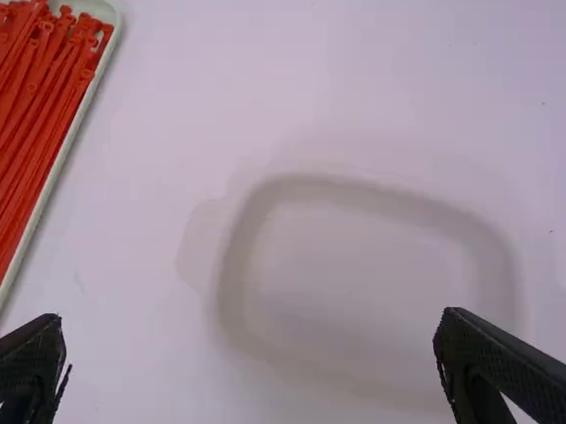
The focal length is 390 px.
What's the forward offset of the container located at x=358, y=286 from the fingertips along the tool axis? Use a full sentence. The remaining forward travel before the fingers are even with the container located at x=358, y=286 is 14.6 centimeters.
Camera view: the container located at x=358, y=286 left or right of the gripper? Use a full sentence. In the photo, the container located at x=358, y=286 is found to the right of the gripper.
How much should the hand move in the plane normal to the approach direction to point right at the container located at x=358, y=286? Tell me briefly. Move the gripper 7.5 centimeters right and 10.7 centimeters down.
